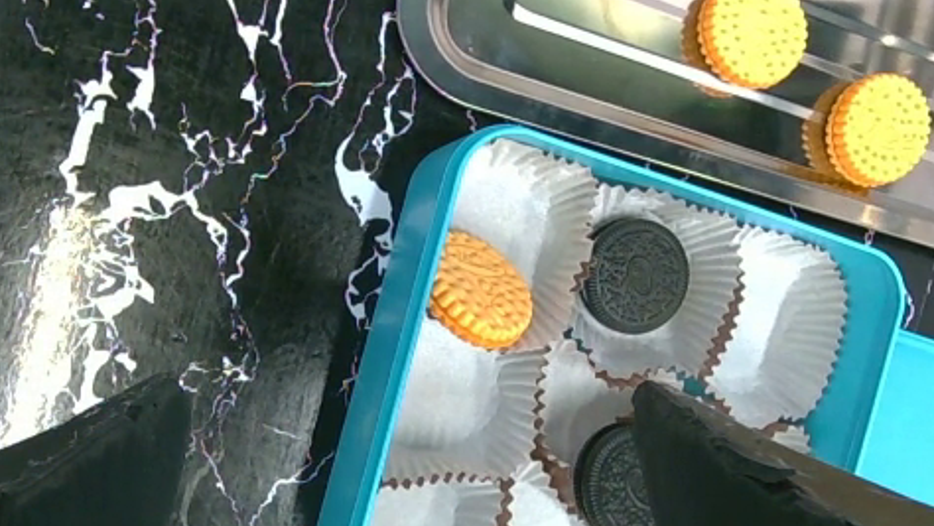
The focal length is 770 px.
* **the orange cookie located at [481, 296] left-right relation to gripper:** right
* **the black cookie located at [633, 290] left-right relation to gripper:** right
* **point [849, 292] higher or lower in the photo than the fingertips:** higher
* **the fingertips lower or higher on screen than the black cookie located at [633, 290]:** lower
